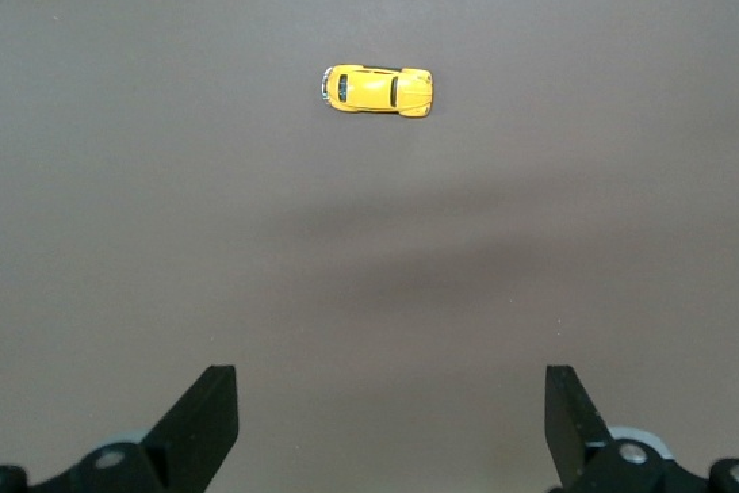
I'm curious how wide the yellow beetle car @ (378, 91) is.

approximately 1.7 inches

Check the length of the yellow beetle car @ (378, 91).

approximately 4.4 inches

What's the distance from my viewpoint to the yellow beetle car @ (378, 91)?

approximately 19.9 inches

